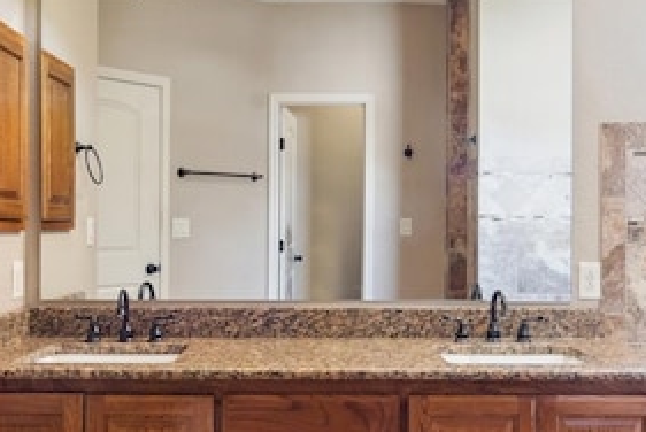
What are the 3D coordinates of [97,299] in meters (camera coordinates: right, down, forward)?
(-0.79, 0.29, 2.54)

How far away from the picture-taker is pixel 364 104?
255cm

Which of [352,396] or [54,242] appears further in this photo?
[54,242]

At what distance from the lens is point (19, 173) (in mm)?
2393

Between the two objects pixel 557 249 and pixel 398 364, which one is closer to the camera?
pixel 398 364

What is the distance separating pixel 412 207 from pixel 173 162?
86 centimetres

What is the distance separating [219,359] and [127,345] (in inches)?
16.7

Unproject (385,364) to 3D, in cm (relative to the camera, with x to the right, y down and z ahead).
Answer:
(17, 42, 203)

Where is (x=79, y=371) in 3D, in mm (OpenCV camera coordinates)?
(-659, 421, 1962)

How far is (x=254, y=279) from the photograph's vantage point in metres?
2.54

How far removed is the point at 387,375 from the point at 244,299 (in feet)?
2.42

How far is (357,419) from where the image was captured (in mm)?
1980

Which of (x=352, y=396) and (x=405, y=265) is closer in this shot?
(x=352, y=396)

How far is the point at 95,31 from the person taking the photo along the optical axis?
2.57 meters

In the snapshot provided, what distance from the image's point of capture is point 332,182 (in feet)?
8.35

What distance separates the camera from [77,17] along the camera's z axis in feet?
8.41

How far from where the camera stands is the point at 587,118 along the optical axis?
2.54 m

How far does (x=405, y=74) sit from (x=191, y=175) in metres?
0.83

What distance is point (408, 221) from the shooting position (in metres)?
2.53

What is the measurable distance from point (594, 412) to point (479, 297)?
625mm

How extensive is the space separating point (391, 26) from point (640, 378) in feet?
4.59
